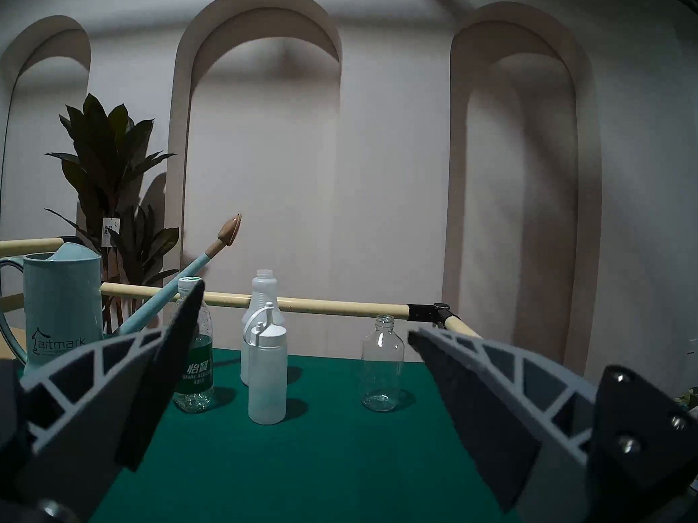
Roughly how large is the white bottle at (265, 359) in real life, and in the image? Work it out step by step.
Actual span ~ 15.8 cm
Edge pixels: (265, 306), (267, 424)
Span in the image = sqrt((267 - 265)**2 + (424 - 306)**2) = 118 px
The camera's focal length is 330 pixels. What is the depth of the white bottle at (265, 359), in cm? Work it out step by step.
Depth = focal length * actual span / span in the image = 330 * 15.8 / 118 = 44.2 cm
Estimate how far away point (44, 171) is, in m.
1.728
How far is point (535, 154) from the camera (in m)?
1.575
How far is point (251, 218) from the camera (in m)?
1.676
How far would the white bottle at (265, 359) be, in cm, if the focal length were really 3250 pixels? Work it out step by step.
Depth = focal length * actual span / span in the image = 3250 * 15.8 / 118 = 435.2 cm
